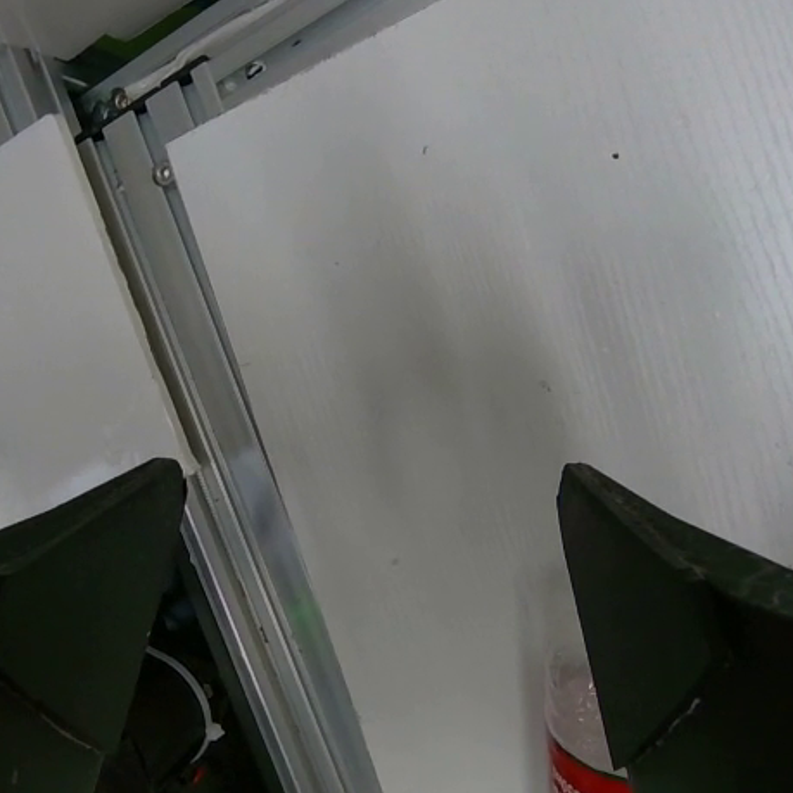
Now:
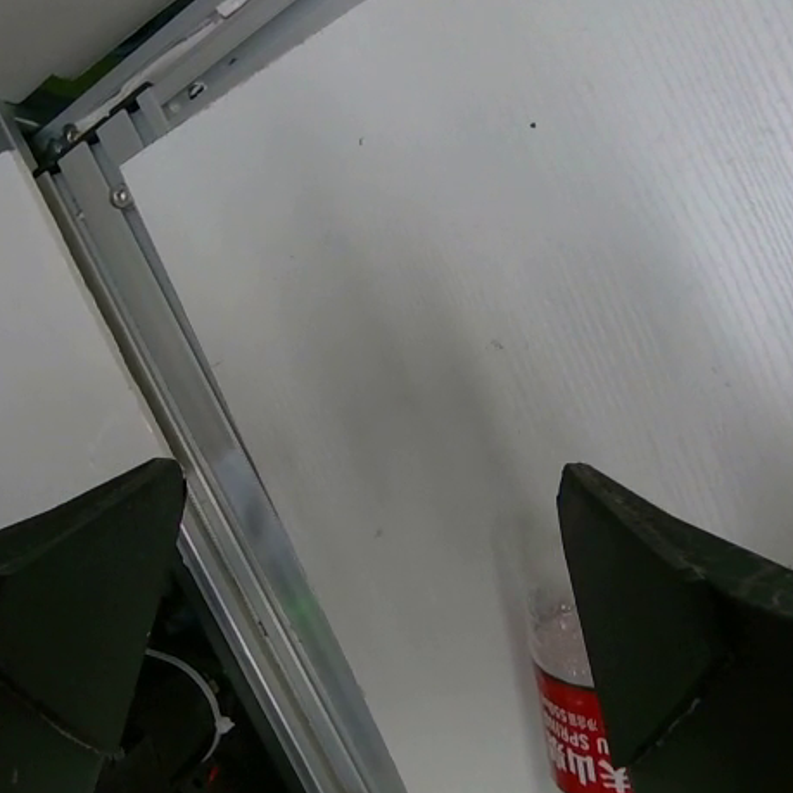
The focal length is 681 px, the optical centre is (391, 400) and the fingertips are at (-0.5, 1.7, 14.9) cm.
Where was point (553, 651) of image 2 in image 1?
[569, 724]
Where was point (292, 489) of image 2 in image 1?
[309, 500]
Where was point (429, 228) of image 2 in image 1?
[487, 251]
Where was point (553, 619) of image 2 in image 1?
[569, 682]
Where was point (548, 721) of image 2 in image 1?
out of view
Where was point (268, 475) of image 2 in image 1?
[284, 478]
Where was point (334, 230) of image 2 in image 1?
[385, 238]
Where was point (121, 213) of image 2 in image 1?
[162, 191]
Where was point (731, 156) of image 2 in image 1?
out of view
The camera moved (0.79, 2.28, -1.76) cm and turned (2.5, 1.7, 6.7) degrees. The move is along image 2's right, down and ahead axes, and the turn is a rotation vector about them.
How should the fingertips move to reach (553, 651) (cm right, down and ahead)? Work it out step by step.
In image 1: (569, 724)
Lens distortion: small
With the camera's turn undone = (569, 724) rotated by (-2.5, -1.7, -6.7) degrees = (590, 736)
Disparity in y = 736 - 651 = 85 px
Pixels from centre = 736 - 400 = 336 px
Depth = (focal length · move down - pixels from centre · move ahead) / disparity = (681 · 2.28 - 336 · (-1.76)) / 85 = (1552.68 - (-591.36)) / 85 = 2144.04 / 85 = 25.2 cm
Right of the camera = (x - centre x) · depth / focal length = (553 - 391) · 25.2 / 681 = 6.0 cm
Down from the camera = (y - centre y) · depth / focal length = (651 - 400) · 25.2 / 681 = 9.3 cm
Offset = (right, down, depth) - fingertips = (6.0, 9.3, 25.2) - (-0.5, 1.7, 14.9) = (6.5, 7.6, 10.3) cm
Between the fingers? no
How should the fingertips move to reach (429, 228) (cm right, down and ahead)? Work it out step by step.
In image 1: (487, 251)
Lens distortion: small
With the camera's turn undone = (487, 251) rotated by (-2.5, -1.7, -6.7) degrees = (450, 273)
Disparity in y = 273 - 228 = 45 px
Pixels from centre = 273 - 400 = -127 px
Depth = (focal length · move down - pixels from centre · move ahead) / disparity = (681 · 2.28 - (-127) · (-1.76)) / 45 = (1552.68 - 223.52) / 45 = 1329.16 / 45 = 29.5 cm
Right of the camera = (x - centre x) · depth / focal length = (429 - 391) · 29.5 / 681 = 1.6 cm
Down from the camera = (y - centre y) · depth / focal length = (228 - 400) · 29.5 / 681 = -7.5 cm
Offset = (right, down, depth) - fingertips = (1.6, -7.5, 29.5) - (-0.5, 1.7, 14.9) = (2.1, -9.2, 14.6) cm
Between the fingers? no
